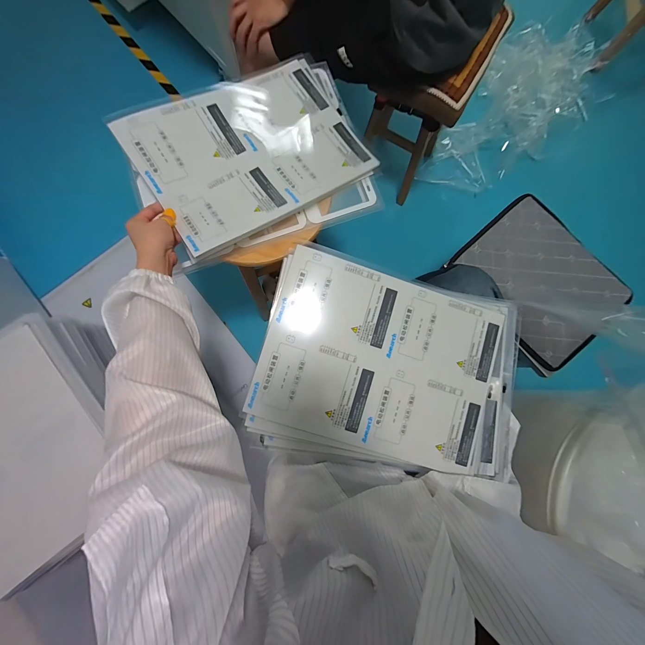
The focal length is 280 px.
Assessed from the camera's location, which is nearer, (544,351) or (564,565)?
(564,565)

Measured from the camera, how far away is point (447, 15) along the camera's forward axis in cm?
51.4

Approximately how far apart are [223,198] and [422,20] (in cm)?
49.8

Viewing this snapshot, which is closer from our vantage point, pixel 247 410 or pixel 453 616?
pixel 453 616

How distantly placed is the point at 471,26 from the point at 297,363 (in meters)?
0.730

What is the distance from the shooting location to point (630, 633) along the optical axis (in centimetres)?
20.1

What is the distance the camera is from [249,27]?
2.110ft

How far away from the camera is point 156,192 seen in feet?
1.524

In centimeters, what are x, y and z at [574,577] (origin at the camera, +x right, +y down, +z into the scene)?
(20.8, 21.0, 23.2)

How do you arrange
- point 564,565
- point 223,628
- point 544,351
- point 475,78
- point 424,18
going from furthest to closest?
point 475,78 > point 544,351 > point 424,18 > point 564,565 > point 223,628

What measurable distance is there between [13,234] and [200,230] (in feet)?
5.274

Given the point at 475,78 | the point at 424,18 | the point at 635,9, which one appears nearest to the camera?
the point at 424,18

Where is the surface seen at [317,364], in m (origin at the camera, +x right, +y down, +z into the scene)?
(-0.008, 0.066, 0.439)

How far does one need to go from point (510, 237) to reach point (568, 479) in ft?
1.624

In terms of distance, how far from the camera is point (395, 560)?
0.809 ft

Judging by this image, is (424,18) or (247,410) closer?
(247,410)

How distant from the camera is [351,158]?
0.518 metres

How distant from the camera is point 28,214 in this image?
1462 mm

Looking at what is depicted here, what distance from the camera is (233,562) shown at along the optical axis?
8.19 inches

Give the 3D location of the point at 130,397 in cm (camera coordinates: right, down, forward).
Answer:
(-20.7, 8.0, 30.2)

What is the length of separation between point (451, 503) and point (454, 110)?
2.698ft

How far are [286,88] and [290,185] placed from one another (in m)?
0.210

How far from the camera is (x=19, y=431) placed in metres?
0.599
